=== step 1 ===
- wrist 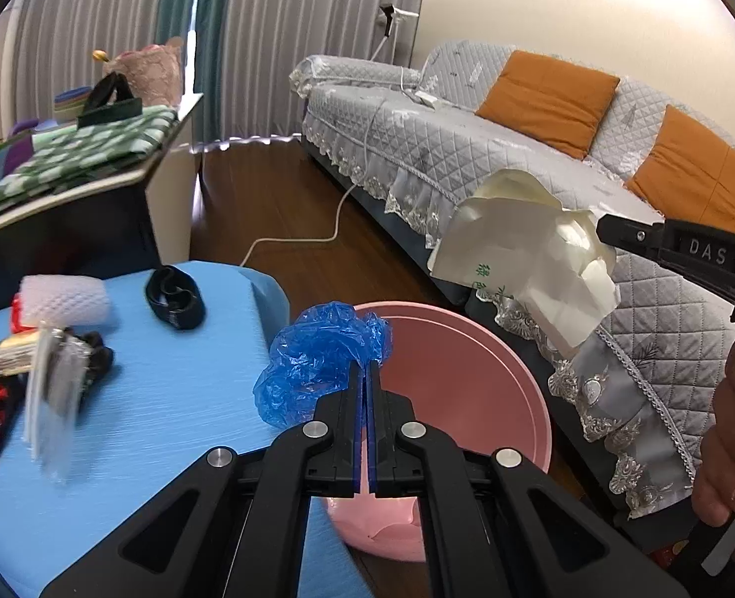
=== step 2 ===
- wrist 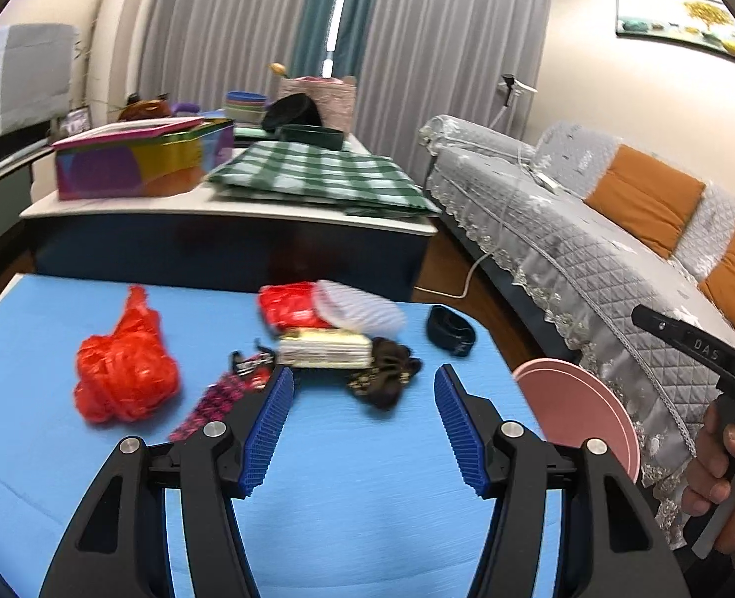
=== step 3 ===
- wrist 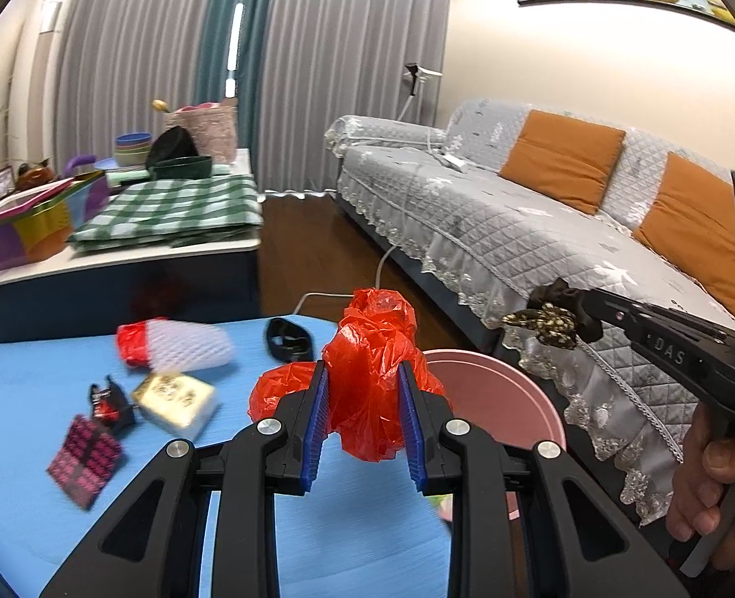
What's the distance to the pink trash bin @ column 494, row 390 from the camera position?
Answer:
40.7 centimeters
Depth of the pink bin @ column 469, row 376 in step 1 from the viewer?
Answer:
33.1 centimeters
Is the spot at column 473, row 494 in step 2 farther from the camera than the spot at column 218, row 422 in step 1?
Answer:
yes
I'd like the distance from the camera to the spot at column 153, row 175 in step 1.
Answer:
23.8 centimeters
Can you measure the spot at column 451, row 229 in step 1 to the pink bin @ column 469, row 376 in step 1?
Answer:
20.1 centimeters
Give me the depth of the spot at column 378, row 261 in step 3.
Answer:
126.6 centimeters
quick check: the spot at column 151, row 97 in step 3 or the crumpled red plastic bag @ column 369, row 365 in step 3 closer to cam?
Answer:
the crumpled red plastic bag @ column 369, row 365 in step 3
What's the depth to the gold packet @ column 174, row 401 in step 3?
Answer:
21.4 centimeters
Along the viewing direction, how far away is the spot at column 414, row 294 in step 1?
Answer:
77.4 centimeters
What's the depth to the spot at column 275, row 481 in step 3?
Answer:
6.3 centimeters
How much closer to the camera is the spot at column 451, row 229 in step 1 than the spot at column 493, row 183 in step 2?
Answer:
83.1 centimeters
